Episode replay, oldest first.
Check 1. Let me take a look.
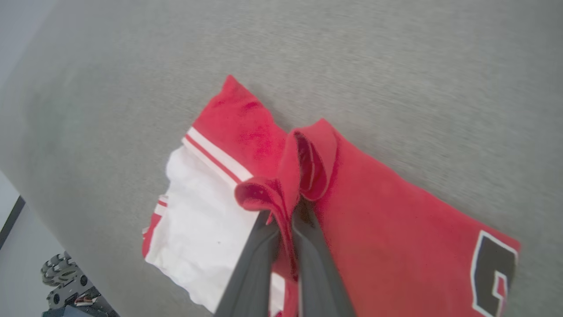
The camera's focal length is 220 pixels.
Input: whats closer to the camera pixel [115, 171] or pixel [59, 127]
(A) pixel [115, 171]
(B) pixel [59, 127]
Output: (A)
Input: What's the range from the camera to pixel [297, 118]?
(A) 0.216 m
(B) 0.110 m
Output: (A)
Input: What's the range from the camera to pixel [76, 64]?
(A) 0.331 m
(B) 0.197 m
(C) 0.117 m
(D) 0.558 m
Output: (A)
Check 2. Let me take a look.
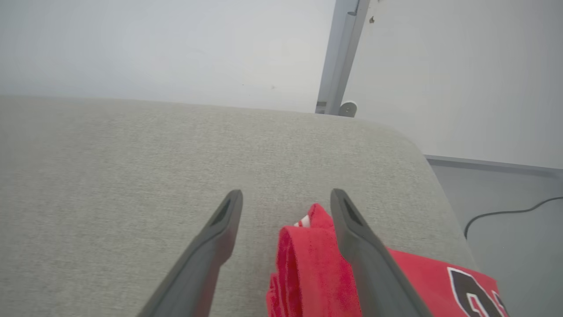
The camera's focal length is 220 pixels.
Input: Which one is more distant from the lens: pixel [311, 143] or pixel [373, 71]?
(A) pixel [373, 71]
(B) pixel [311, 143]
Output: (A)
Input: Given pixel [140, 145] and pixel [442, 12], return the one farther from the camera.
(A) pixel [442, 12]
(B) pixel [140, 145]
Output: (A)
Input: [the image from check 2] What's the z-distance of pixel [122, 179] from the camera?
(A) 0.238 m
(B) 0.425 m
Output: (A)
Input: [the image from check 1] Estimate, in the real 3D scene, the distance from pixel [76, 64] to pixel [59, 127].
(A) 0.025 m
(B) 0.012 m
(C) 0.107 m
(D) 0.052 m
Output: (C)
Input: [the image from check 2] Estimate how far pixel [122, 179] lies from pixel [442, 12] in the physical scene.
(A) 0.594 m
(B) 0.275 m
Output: (A)
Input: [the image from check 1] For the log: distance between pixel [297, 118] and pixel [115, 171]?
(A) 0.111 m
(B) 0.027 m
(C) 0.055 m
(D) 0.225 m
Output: (D)
